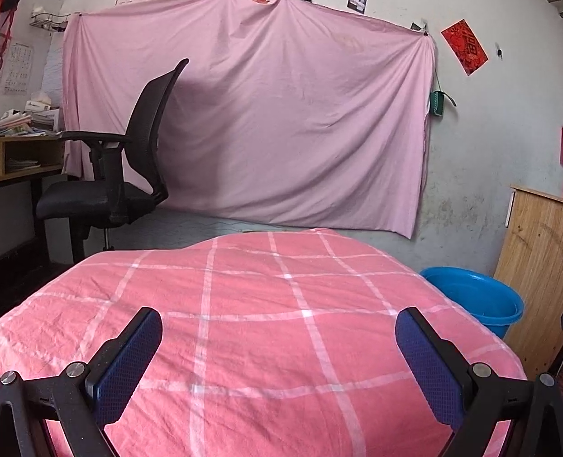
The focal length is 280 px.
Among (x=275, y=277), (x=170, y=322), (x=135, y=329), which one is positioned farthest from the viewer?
(x=275, y=277)

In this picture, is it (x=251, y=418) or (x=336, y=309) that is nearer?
(x=251, y=418)

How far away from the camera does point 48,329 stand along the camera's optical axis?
17.4 centimetres

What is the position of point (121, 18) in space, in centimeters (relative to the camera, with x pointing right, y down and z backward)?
(-79.0, -105.3, -90.6)

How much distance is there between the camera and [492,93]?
131.0cm

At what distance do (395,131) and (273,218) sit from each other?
0.76 metres

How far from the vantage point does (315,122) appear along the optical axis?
4.003 ft

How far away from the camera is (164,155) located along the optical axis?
1156mm

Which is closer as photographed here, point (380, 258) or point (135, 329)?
point (135, 329)

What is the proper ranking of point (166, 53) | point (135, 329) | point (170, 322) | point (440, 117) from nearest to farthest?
point (135, 329), point (170, 322), point (166, 53), point (440, 117)

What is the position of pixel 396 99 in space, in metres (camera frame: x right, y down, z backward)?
(0.588, -0.654, -1.218)

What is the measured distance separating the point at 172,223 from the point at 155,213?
0.335ft

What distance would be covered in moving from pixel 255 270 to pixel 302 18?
1.29 meters

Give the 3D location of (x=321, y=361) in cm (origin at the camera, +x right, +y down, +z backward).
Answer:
(3.5, 11.4, -21.8)

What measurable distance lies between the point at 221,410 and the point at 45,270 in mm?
1646

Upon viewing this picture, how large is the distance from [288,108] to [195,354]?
3.897 feet

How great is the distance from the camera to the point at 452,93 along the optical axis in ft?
4.21

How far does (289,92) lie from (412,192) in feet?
2.57

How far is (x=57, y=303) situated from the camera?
8.45 inches

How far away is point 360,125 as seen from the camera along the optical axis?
4.048 feet

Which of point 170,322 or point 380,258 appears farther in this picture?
point 380,258

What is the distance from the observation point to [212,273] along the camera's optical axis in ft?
1.15

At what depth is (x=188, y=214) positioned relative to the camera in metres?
1.29
